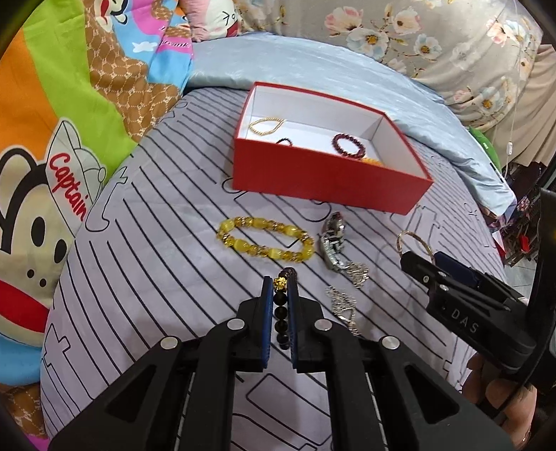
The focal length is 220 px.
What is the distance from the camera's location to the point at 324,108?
314 mm

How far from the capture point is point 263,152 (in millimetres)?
187

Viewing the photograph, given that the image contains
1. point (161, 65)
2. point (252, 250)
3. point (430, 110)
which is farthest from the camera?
point (430, 110)

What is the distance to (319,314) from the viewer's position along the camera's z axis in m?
0.08

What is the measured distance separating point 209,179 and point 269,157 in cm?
7.8

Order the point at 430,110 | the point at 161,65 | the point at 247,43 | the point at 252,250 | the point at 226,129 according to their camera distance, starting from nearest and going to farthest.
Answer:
the point at 252,250 < the point at 226,129 < the point at 161,65 < the point at 247,43 < the point at 430,110

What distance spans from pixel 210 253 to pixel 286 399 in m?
0.14

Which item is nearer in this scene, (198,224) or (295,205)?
(198,224)

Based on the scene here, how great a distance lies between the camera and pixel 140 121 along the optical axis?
311mm

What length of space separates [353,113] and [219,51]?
46.7 centimetres

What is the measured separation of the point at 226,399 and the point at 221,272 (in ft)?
0.45

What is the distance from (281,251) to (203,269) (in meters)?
0.07

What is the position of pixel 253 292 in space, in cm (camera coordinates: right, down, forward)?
(-2.0, 5.5, 17.2)

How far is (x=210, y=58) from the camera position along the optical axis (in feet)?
1.39

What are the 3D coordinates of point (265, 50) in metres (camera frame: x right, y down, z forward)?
(-0.043, -0.576, 0.549)

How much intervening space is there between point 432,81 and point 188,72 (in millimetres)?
1258

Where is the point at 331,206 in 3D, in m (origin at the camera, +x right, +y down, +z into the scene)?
(0.061, -0.022, 0.240)

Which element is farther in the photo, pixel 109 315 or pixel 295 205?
pixel 295 205

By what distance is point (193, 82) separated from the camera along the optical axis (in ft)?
1.17

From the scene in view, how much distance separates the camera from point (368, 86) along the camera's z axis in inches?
20.19

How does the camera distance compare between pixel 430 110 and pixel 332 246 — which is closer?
pixel 332 246

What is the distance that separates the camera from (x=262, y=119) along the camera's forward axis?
0.32m

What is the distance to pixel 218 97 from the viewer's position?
0.36 metres
